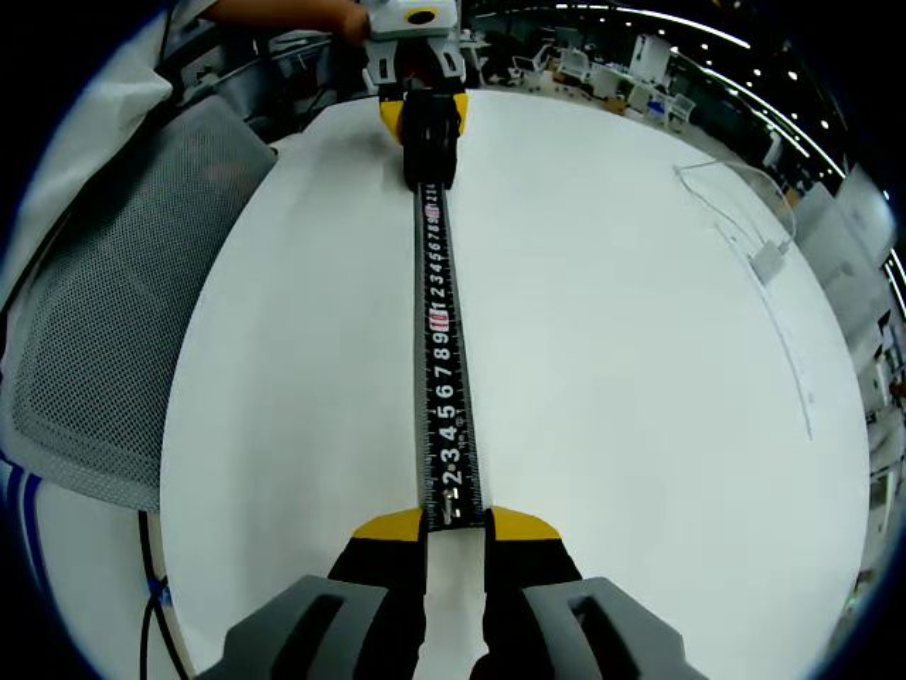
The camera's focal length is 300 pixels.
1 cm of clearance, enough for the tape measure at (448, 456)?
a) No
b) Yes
a) No
